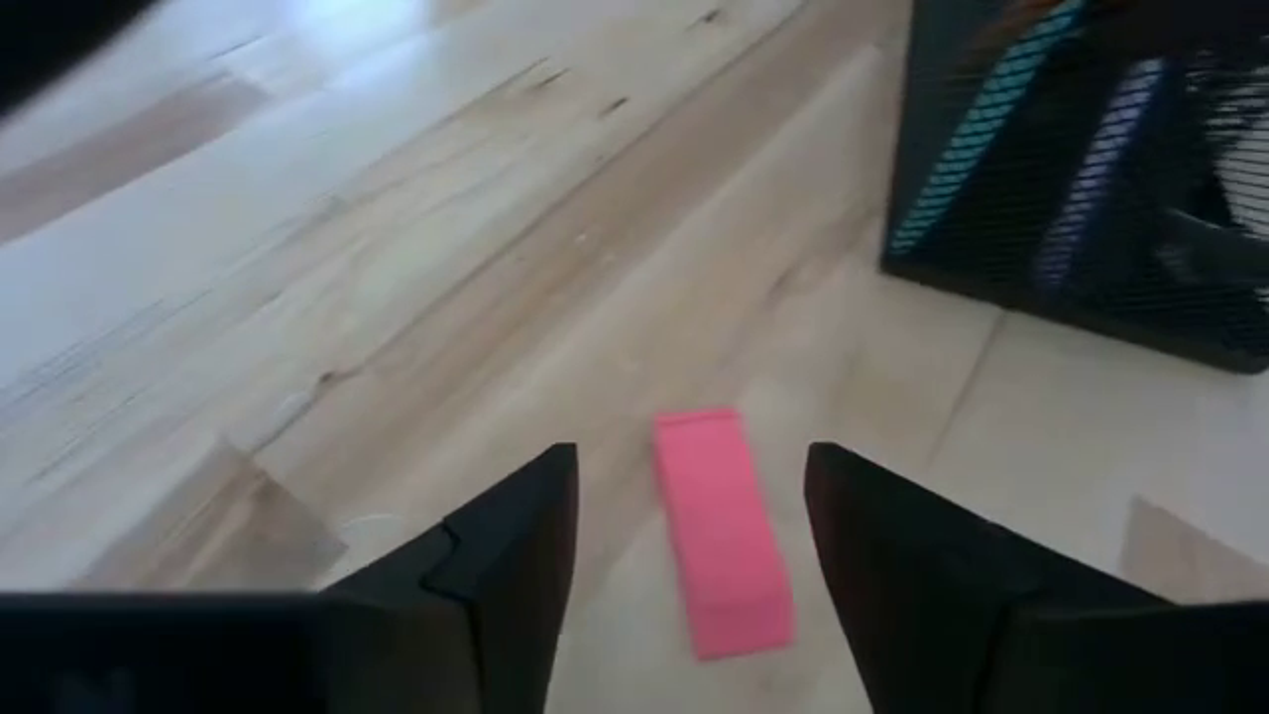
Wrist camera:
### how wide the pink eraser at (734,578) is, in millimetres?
21 mm

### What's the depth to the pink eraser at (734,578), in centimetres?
13 cm

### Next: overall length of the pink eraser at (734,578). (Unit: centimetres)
5 cm

